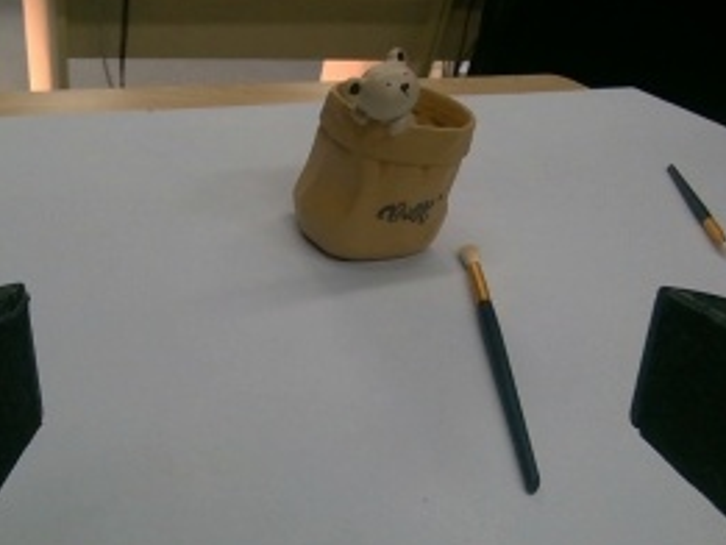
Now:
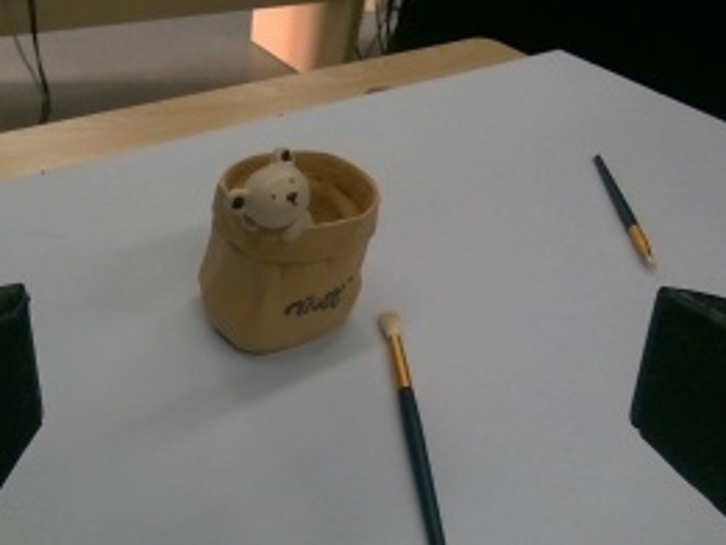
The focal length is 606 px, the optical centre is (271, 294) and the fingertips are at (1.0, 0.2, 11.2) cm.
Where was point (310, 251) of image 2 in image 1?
[409, 153]
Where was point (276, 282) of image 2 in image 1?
[375, 179]
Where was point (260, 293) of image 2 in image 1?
[357, 189]
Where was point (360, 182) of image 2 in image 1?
[456, 112]
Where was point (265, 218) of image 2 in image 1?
[377, 107]
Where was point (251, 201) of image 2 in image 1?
[367, 88]
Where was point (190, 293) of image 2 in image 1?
[282, 209]
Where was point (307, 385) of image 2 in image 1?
[390, 290]
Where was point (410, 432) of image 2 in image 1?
[490, 335]
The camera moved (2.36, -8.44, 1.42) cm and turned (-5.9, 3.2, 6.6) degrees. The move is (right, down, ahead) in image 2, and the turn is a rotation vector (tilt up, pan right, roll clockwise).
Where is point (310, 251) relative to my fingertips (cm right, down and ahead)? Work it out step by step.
In image 1: (409, 153)
Lens distortion: small
Without the rotation = (409, 153) rotated by (5.9, -3.2, -6.6) degrees = (357, 74)
Disparity in y = 74 − 251 = -177 px
Pixels from centre = 74 − 294 = -220 px
Depth = (focal length × move down − pixels from centre × move ahead) / disparity = (606 × (-8.44) − (-220) × 1.42) / (-177) = (-5114.64 − (-312.4)) / (-177) = -4802.24 / (-177) = 27.1 cm
Right of the camera = (x − centre x) × depth / focal length = (310 − 271) × 27.1 / 606 = 1.7 cm
Down from the camera = (y − centre y) × depth / focal length = (251 − 294) × 27.1 / 606 = -1.9 cm
From the fingertips = (right, down, depth) − fingertips = (1.7, -1.9, 27.1) − (1.0, 0.2, 11.2) = (0.7, -2.1, 15.9) cm
Between the fingers? no
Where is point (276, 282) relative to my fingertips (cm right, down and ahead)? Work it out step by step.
In image 1: (375, 179)
Lens distortion: small
Without the rotation = (375, 179) rotated by (5.9, -3.2, -6.6) degrees = (325, 104)
Disparity in y = 104 − 282 = -178 px
Pixels from centre = 104 − 294 = -190 px
Depth = (focal length × move down − pixels from centre × move ahead) / disparity = (606 × (-8.44) − (-190) × 1.42) / (-178) = (-5114.64 − (-269.8)) / (-178) = -4844.84 / (-178) = 27.2 cm
Right of the camera = (x − centre x) × depth / focal length = (276 − 271) × 27.2 / 606 = 0.2 cm
Down from the camera = (y − centre y) × depth / focal length = (282 − 294) × 27.2 / 606 = -0.5 cm
From the fingertips = (right, down, depth) − fingertips = (0.2, -0.5, 27.2) − (1.0, 0.2, 11.2) = (-0.8, -0.7, 16.0) cm
Between the fingers? no
